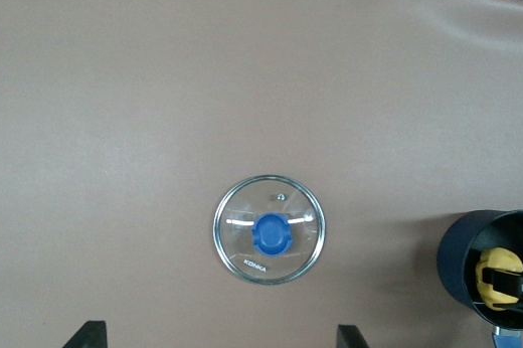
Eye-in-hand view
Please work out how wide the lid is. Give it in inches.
6.8 in

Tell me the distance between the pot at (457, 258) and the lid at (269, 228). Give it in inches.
10.8 in

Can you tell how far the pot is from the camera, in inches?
21.9 in

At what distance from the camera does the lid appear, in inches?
22.1 in

